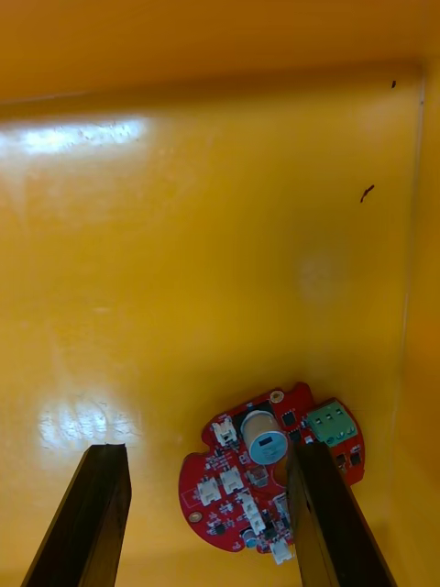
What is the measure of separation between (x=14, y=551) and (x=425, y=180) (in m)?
0.261

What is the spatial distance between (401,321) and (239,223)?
0.271 ft

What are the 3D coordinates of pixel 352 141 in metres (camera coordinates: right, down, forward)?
(0.051, -0.052, 0.129)

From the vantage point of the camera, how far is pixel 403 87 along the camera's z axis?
124 mm

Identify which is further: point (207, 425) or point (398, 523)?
point (398, 523)

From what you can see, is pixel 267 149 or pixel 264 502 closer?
pixel 267 149

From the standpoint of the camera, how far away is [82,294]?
5.63 inches

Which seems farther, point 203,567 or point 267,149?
point 203,567

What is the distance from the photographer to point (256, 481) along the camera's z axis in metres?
0.159

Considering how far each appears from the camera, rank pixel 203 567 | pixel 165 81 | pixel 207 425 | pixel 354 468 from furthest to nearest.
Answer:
pixel 203 567, pixel 354 468, pixel 207 425, pixel 165 81

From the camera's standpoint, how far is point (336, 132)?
0.128 m

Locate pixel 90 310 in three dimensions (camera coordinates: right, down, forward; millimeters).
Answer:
(-49, 10, 145)

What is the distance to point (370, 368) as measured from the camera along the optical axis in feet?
0.526

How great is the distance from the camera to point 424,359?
148 millimetres

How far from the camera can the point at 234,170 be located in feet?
0.429

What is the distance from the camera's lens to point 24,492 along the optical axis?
0.174 metres

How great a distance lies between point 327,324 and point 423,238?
5.0cm

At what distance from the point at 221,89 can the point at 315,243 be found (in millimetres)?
66

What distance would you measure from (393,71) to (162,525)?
226mm

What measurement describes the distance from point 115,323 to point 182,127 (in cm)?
8.0

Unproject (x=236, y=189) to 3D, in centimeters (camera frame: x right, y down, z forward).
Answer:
(0.9, -3.5, 13.3)

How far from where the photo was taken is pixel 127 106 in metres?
0.122

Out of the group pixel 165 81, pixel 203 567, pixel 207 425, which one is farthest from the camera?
pixel 203 567
